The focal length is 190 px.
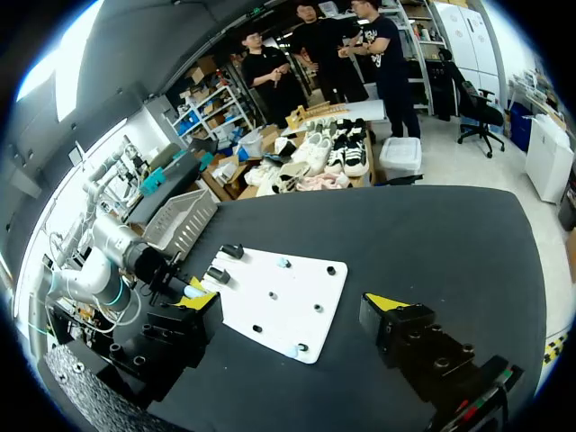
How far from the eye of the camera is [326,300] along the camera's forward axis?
0.833 ft

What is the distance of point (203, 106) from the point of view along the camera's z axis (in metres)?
3.155

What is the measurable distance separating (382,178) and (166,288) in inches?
58.11

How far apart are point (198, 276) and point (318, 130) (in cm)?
112.3

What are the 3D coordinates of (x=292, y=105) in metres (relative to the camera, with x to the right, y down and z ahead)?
(0.001, -1.238, 1.674)

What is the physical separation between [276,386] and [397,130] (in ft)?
6.962

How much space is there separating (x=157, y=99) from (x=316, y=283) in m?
5.792

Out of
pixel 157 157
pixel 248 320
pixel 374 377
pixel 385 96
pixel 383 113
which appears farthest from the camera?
pixel 157 157

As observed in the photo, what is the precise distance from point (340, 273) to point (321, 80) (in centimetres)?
199.8

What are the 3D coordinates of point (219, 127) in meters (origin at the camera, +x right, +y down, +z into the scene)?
(-1.474, -2.000, 3.275)

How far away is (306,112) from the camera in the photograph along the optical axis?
4.918ft

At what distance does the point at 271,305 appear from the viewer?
283mm

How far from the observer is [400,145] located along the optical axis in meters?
1.238

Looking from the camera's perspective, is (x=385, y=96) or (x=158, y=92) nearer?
(x=385, y=96)

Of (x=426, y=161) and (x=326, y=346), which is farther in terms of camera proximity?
(x=426, y=161)

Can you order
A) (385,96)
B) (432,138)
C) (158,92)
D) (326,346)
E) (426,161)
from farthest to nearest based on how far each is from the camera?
(158,92)
(432,138)
(426,161)
(385,96)
(326,346)

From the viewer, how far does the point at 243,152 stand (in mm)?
2073

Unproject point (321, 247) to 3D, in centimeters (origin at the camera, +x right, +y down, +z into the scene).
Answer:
(5.2, 3.8, 32.8)

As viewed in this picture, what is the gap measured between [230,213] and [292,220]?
0.227 meters

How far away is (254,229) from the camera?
1.451 ft

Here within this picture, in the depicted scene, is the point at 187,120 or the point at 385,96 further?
the point at 187,120

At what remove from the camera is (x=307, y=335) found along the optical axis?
0.230 meters

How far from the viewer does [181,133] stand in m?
3.896
